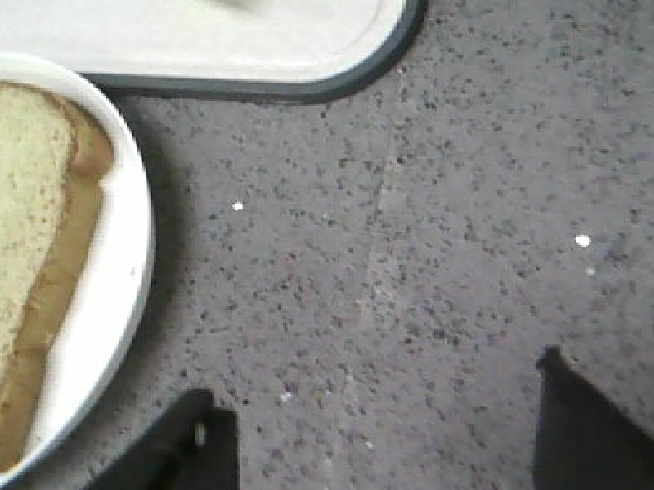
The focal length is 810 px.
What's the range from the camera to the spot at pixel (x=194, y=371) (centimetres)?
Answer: Around 29 centimetres
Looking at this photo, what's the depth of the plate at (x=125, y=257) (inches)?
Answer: Around 12 inches
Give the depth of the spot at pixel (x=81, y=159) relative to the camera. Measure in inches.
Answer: Around 12 inches
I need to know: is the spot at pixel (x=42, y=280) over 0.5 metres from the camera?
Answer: No
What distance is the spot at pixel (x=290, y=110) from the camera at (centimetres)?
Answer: Around 32 centimetres
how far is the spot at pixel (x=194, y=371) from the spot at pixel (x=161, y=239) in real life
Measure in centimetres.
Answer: Around 5 centimetres
